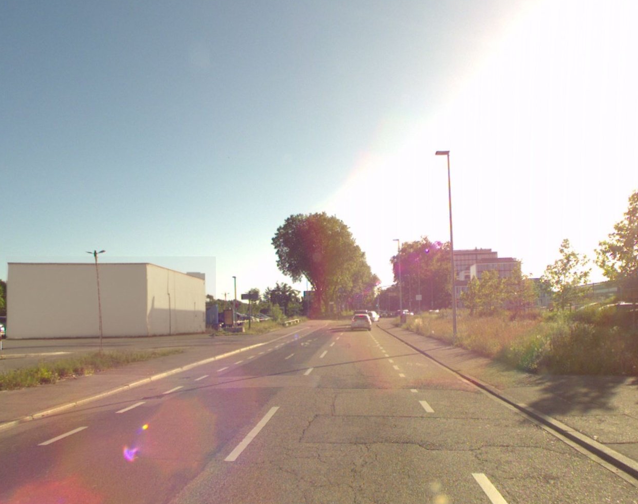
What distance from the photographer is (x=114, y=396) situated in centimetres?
985

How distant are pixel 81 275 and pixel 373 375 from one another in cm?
1864

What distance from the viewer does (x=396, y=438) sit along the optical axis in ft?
18.7

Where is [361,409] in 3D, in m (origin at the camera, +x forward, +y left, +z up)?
(7.40, -0.65, -2.40)

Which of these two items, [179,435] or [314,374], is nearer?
[179,435]

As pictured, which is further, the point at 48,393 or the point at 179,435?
the point at 48,393

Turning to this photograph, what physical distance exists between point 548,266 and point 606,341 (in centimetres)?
1860

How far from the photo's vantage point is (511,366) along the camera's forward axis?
12.4 m

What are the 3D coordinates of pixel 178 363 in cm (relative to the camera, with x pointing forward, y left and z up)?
(1576, 456, -355)

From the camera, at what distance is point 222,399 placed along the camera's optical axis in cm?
852

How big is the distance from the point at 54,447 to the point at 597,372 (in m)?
10.4

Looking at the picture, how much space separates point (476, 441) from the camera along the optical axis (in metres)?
5.65

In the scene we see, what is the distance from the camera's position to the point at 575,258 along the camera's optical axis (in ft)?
101

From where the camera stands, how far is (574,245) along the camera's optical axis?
31.0 metres

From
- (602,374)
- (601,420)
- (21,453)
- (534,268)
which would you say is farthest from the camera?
(534,268)

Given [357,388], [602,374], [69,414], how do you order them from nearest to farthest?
[69,414] → [357,388] → [602,374]

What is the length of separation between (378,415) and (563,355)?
23.0 ft

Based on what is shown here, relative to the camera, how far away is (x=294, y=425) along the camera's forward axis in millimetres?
6486

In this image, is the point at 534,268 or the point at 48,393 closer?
the point at 48,393

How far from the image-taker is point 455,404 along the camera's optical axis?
25.4ft

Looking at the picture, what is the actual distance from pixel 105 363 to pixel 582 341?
13.7 m

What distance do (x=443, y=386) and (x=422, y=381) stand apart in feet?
2.24

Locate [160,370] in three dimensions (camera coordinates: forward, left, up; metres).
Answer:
(13.80, 4.50, -3.33)
